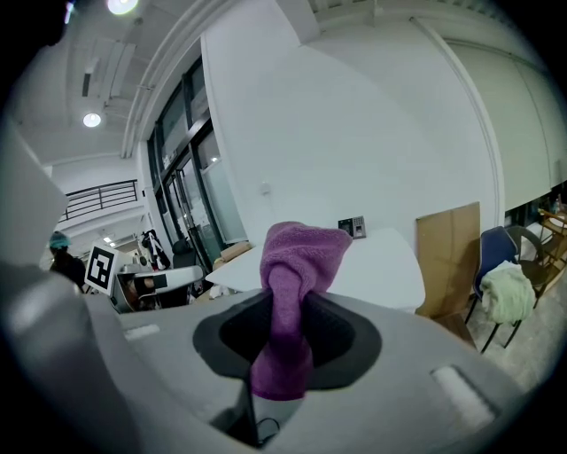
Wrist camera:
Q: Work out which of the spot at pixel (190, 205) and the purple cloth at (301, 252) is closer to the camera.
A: the purple cloth at (301, 252)
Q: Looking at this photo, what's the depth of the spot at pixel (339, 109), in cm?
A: 74.0cm
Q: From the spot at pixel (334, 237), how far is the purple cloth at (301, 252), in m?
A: 0.030m
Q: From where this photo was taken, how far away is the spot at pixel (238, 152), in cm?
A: 116.5cm
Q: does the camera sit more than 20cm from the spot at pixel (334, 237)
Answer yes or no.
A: no
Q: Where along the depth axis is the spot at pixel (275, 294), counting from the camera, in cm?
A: 9.8cm
